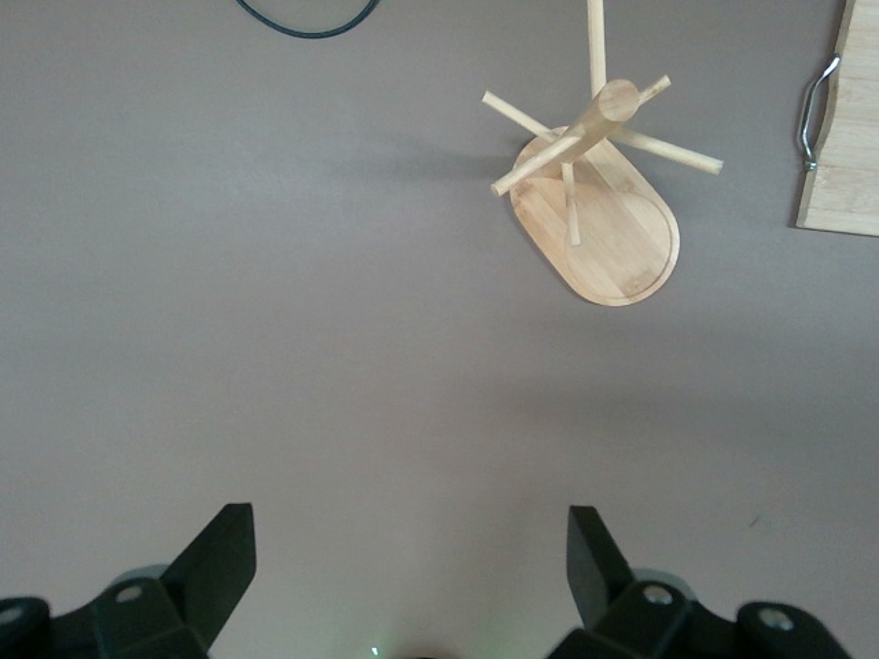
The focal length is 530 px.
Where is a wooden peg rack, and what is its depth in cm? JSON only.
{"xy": [598, 207], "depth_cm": 59.2}
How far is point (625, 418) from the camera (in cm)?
64.2
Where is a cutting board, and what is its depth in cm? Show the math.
Position in the image: (846, 136)
Endpoints: (836, 41), (836, 231)
Size in pixels = 231 - 41 = 190 px
Actual size ≈ 19.7 cm
Distance = focal length * actual size / size in pixels = 530 * 19.7 / 190 = 55.0 cm
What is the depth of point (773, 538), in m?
0.660
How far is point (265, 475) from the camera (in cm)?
67.3
